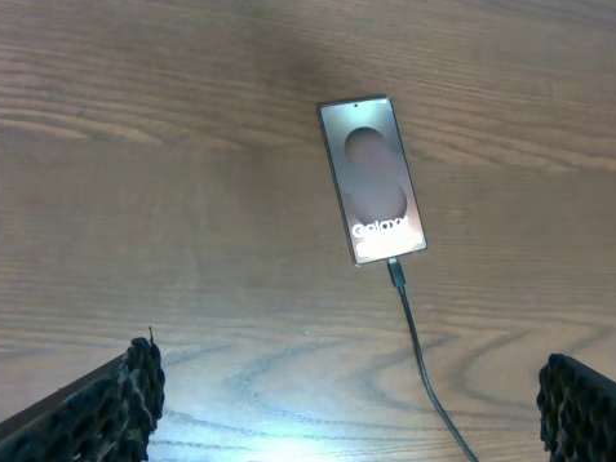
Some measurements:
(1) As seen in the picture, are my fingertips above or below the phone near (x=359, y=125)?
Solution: below
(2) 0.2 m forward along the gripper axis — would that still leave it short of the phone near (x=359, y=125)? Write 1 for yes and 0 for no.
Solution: 1
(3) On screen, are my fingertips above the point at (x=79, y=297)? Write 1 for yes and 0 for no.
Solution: 0
